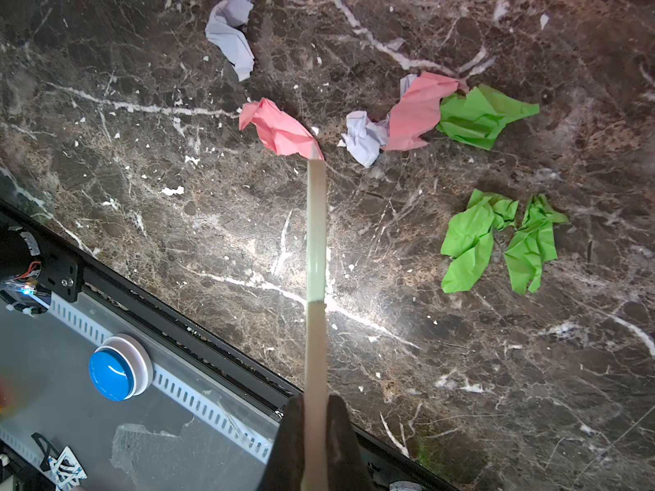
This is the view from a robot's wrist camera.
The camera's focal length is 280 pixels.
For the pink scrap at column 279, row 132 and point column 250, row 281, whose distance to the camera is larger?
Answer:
point column 250, row 281
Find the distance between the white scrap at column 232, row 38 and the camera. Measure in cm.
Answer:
about 25.3 centimeters
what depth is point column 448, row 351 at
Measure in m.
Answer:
about 0.274 meters
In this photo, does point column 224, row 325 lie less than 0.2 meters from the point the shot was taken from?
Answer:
no
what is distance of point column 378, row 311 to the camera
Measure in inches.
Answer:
about 11.2 inches
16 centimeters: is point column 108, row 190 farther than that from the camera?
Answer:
yes
